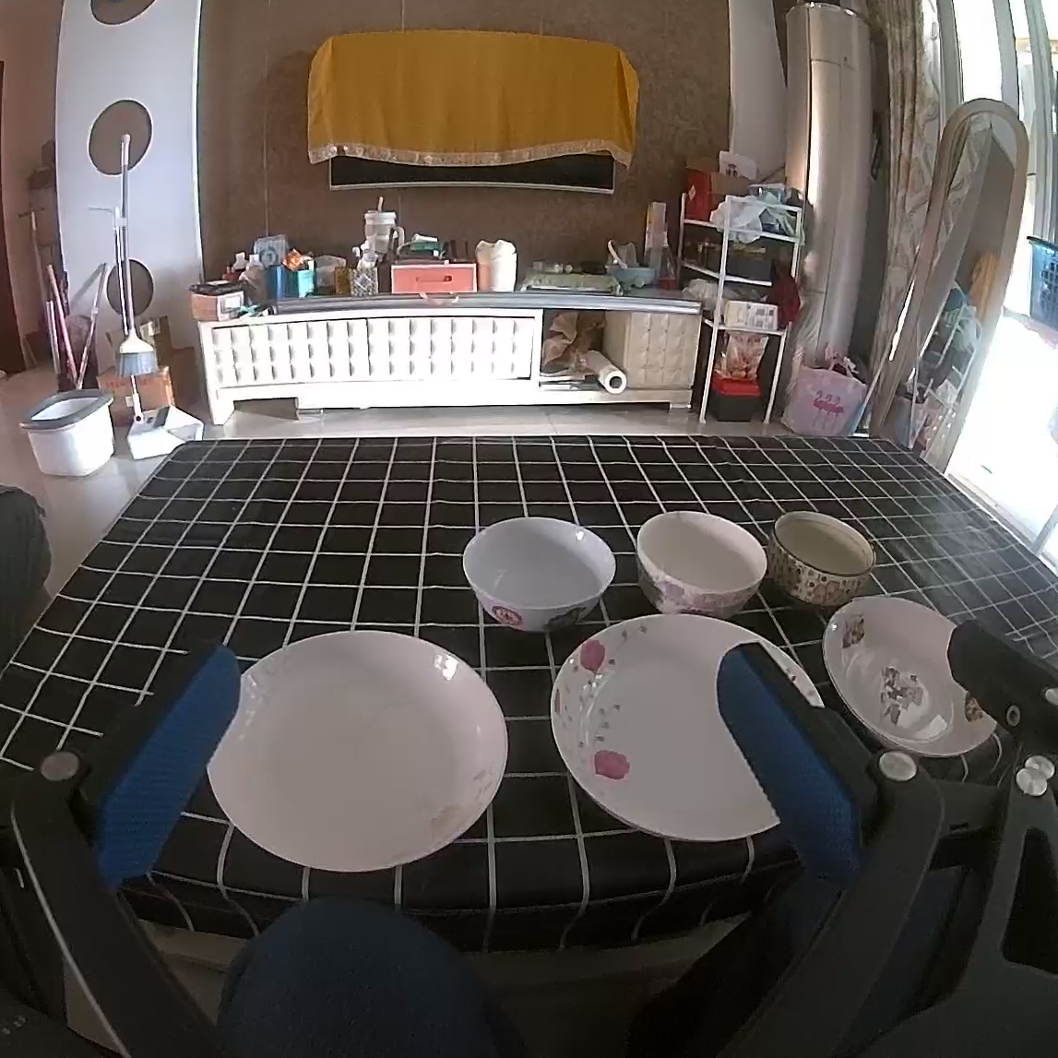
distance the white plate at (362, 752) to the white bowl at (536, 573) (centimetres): 21
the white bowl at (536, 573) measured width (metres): 0.11
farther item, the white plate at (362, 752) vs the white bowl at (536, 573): white bowl
